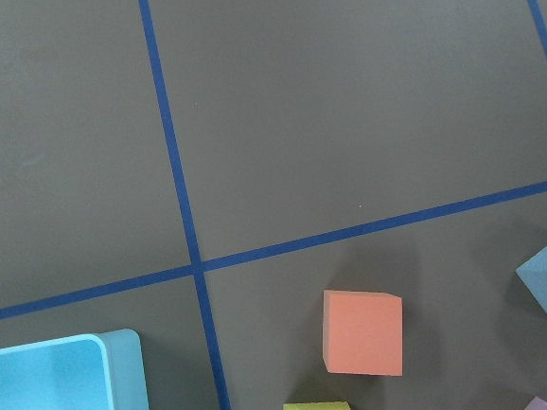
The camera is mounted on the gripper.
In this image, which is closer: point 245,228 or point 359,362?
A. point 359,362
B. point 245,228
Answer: A.
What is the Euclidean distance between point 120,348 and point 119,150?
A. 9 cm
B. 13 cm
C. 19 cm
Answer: C.
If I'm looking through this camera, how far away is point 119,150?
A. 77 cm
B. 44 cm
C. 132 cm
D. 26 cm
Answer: B.
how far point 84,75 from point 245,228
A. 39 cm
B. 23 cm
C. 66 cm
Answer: B.
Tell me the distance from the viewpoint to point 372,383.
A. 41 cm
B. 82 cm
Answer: A.
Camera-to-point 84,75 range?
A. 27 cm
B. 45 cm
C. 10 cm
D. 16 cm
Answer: B.
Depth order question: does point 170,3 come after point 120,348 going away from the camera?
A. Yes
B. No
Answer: A.
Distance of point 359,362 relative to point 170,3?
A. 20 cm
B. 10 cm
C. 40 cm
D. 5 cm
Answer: C.
